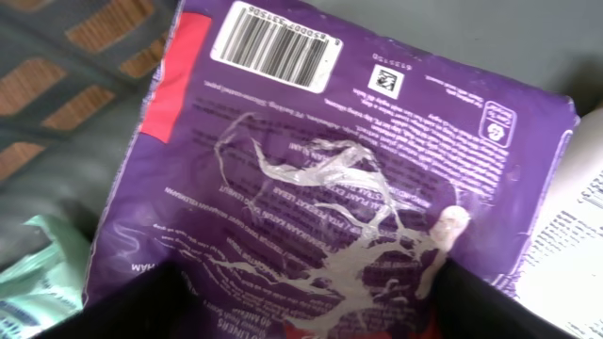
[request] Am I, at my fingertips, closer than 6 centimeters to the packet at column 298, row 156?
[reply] yes
